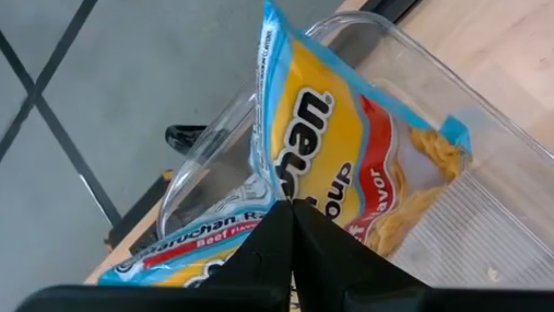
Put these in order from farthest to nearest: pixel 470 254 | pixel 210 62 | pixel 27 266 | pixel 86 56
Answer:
pixel 27 266, pixel 86 56, pixel 210 62, pixel 470 254

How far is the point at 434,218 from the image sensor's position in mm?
227

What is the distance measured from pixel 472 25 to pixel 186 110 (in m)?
1.135

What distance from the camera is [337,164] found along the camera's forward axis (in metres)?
0.124

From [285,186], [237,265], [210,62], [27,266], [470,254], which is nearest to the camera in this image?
[237,265]

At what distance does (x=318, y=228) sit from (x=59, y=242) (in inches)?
72.54

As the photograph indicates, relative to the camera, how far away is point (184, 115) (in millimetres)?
1262

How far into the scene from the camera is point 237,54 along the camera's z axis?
1.164 meters

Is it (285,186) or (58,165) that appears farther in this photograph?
(58,165)

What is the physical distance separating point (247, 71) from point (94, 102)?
72.0cm

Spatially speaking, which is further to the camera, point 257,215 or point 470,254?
point 470,254

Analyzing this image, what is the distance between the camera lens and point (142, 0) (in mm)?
1301

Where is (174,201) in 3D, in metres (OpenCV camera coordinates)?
(-0.056, 0.025, 0.189)

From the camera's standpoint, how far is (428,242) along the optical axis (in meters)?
0.229

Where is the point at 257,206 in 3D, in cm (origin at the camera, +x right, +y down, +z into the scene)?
(-0.7, 1.8, 12.6)

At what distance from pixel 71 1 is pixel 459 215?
1.722m

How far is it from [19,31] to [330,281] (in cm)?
205.7

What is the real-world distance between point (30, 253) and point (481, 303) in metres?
2.100

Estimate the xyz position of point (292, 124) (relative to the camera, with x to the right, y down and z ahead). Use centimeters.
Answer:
(0.5, -1.0, 11.4)

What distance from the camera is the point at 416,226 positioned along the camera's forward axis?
0.755ft

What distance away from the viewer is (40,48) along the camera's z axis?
5.036ft

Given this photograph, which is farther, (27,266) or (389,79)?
(27,266)

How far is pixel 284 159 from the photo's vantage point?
0.114 meters
